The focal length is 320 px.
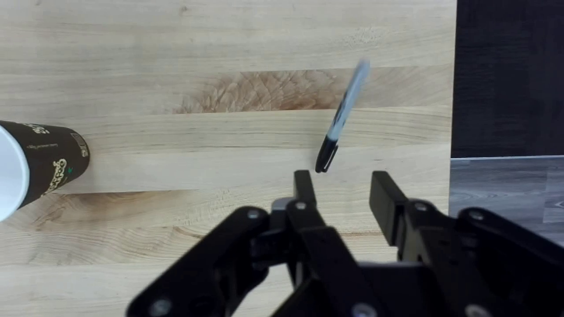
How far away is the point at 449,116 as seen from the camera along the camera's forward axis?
354 millimetres

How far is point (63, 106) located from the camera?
348 mm

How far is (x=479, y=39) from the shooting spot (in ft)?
3.869

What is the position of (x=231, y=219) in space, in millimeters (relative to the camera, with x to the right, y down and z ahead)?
(-19, 22, 115)

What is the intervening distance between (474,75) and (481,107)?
0.126m

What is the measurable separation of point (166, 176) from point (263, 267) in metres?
0.271

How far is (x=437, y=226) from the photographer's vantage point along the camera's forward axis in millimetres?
111

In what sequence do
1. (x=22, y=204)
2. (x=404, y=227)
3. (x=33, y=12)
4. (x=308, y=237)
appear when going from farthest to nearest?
(x=33, y=12) → (x=22, y=204) → (x=404, y=227) → (x=308, y=237)

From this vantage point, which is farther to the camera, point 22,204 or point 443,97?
point 443,97

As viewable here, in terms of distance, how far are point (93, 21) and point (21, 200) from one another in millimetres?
195

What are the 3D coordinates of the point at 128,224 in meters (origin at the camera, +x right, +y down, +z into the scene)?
(-0.177, 0.074, 0.368)

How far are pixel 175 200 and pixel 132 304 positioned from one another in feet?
0.978

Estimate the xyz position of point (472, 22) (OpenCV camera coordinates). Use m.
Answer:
(0.680, -0.495, 1.169)

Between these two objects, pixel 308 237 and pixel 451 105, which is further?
pixel 451 105

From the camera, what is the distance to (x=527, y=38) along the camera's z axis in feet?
3.879

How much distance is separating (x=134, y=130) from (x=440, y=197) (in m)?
0.349

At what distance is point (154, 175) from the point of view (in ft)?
1.181

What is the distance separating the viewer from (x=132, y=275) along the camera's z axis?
0.377 meters

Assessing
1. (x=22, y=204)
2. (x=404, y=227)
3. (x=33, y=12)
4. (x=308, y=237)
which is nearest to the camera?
(x=308, y=237)

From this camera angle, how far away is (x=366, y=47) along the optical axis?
13.49 inches

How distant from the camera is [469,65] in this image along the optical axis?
119.2 cm

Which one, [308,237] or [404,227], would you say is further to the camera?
[404,227]

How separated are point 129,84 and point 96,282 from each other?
0.764ft
